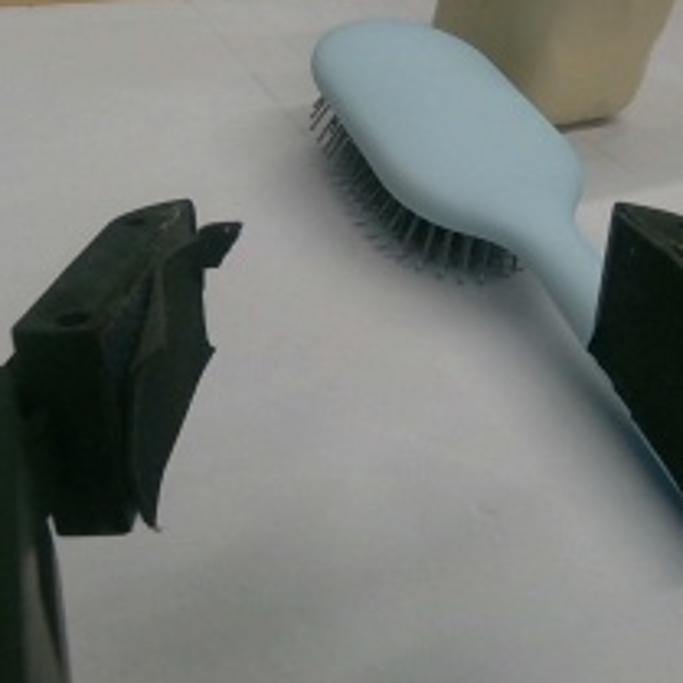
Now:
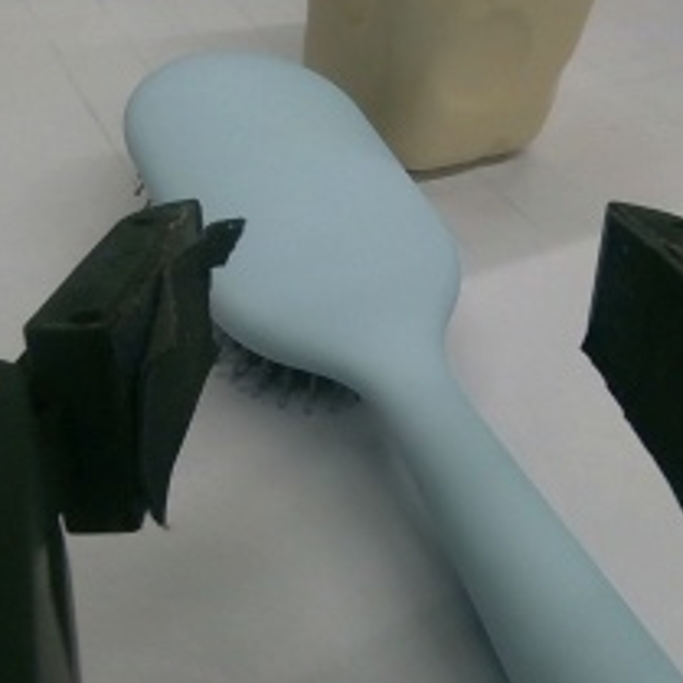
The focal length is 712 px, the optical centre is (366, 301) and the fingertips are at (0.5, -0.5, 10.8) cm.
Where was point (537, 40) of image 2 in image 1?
[634, 13]
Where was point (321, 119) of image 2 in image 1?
[464, 69]
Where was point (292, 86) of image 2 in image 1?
[439, 45]
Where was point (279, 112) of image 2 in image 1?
[433, 59]
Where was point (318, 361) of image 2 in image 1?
[482, 224]
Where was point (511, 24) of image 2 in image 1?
out of view
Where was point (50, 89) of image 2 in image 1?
[223, 65]
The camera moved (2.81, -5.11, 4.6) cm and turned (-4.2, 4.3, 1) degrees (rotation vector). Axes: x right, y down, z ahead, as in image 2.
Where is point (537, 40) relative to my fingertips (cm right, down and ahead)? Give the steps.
Same point in image 1: (634, 13)
Lens distortion: small
Without the rotation = (634, 13) rotated by (4.2, -4.3, -1) degrees = (577, -46)
Disparity in y = -46 - 40 = -86 px
Pixels from centre = -46 - 301 = -347 px
Depth = (focal length * move down - pixels from centre * move ahead) / disparity = (712 * (-5.11) - (-347) * 4.6) / (-86) = (-3638.32 - (-1596.2)) / (-86) = -2042.12 / (-86) = 23.7 cm
Right of the camera = (x - centre x) * depth / focal length = (537 - 366) * 23.7 / 712 = 5.7 cm
Down from the camera = (y - centre y) * depth / focal length = (40 - 301) * 23.7 / 712 = -8.7 cm
Offset = (right, down, depth) - fingertips = (5.7, -8.7, 23.7) - (0.5, -0.5, 10.8) = (5.2, -8.2, 12.9) cm
Is that point where the fingertips would close? no
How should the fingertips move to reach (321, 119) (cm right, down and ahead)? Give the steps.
Same point in image 1: (464, 69)
Lens distortion: small
Without the rotation = (464, 69) rotated by (4.2, -4.3, -1) degrees = (407, 10)
Disparity in y = 10 - 119 = -109 px
Pixels from centre = 10 - 301 = -291 px
Depth = (focal length * move down - pixels from centre * move ahead) / disparity = (712 * (-5.11) - (-291) * 4.6) / (-109) = (-3638.32 - (-1338.6)) / (-109) = -2299.72 / (-109) = 21.1 cm
Right of the camera = (x - centre x) * depth / focal length = (321 - 366) * 21.1 / 712 = -1.3 cm
Down from the camera = (y - centre y) * depth / focal length = (119 - 301) * 21.1 / 712 = -5.4 cm
Offset = (right, down, depth) - fingertips = (-1.3, -5.4, 21.1) - (0.5, -0.5, 10.8) = (-1.8, -4.9, 10.3) cm
Is that point where the fingertips would close? no
